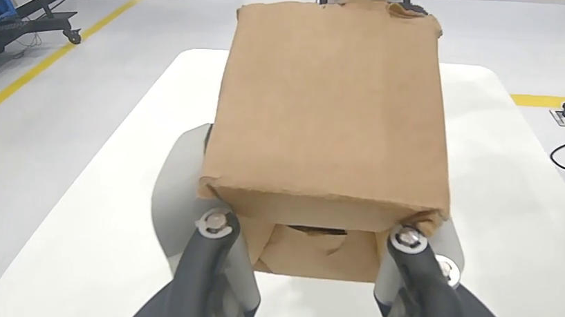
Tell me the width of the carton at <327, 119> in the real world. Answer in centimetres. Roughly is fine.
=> 7
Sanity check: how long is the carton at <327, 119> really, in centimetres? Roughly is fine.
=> 11
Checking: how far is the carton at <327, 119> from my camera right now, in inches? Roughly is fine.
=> 4
